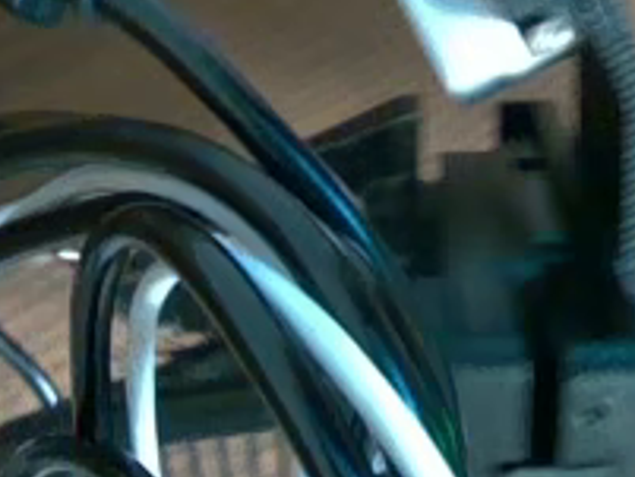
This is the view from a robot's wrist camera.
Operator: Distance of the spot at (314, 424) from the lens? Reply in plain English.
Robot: The spot at (314, 424) sits about 83 mm away.
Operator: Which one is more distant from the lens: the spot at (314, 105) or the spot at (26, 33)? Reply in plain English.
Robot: The spot at (314, 105) is the more distant one.
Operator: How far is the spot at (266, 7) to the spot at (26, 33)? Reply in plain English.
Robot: About 77 mm.
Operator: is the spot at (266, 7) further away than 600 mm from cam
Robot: no
